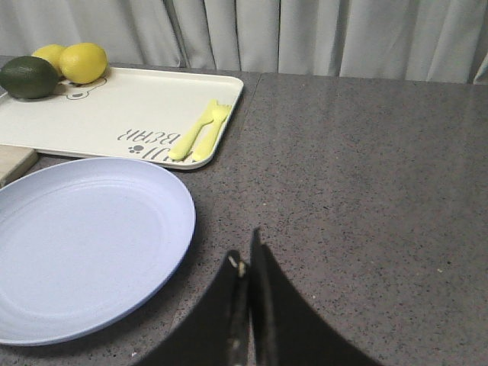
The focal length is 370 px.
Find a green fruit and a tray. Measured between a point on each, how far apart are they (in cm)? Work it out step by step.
Green fruit: pixel (27, 76), depth ~ 58.4 cm
Tray: pixel (133, 112), depth ~ 58.4 cm
Gap across the image ~ 17.0 cm
Depth gap = 58.4 - 58.4 = 0.0 cm
Distance = sqrt(gap across the image**2 + depth gap**2) = sqrt(17.0**2 + 0.0**2) = 17.0 cm
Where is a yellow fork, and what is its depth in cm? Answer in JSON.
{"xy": [221, 112], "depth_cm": 56.2}
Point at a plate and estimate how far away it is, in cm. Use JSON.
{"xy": [97, 229], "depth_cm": 39.2}
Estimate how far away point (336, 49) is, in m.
0.671
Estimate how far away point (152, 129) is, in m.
0.544
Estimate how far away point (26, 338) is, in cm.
28.2
